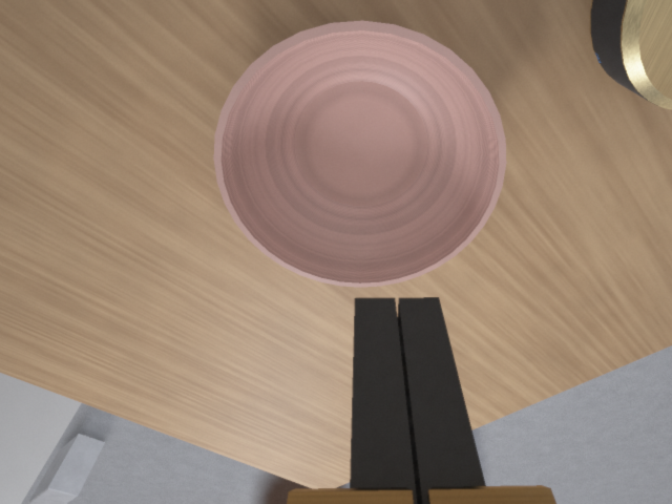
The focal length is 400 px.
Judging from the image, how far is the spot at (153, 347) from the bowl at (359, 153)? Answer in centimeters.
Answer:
22.8 centimeters
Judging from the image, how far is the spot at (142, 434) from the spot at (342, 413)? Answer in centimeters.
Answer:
169.6 centimeters
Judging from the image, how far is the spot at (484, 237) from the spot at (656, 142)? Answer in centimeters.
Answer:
10.0 centimeters
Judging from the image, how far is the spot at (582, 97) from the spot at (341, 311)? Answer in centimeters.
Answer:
19.3 centimeters
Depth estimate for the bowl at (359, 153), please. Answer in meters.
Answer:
0.204 meters
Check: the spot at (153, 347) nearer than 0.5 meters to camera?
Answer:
Yes
